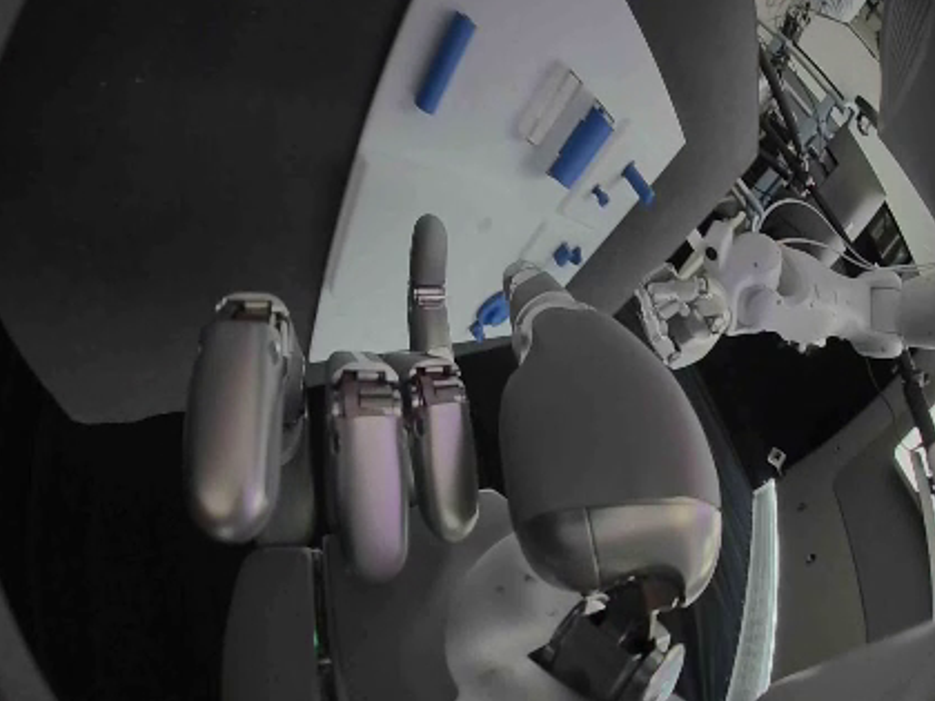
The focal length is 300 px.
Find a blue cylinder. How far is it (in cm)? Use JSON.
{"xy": [459, 32], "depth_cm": 13.0}
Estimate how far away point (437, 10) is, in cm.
12.8
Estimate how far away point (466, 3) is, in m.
0.130
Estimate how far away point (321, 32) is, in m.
0.113
